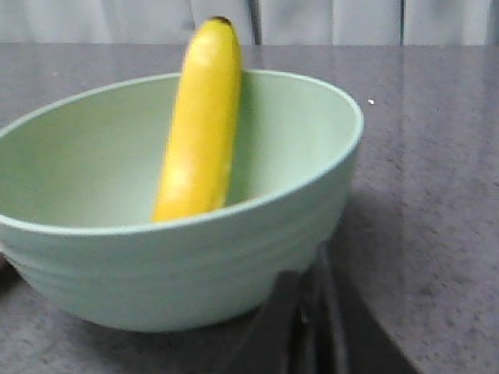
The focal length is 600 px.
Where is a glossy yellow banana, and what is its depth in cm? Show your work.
Pixel: (198, 157)
Edge pixels: (173, 116), (235, 128)
Apparent size = √((235 − 173)² + (128 − 116)²) = 63 px
Actual size ≈ 3.8 cm
Depth = focal length × actual size / apparent size = 600 × 3.8 / 63 = 36.2 cm
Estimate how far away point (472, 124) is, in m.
0.531
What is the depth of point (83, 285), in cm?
25.4
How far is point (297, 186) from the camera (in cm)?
24.8
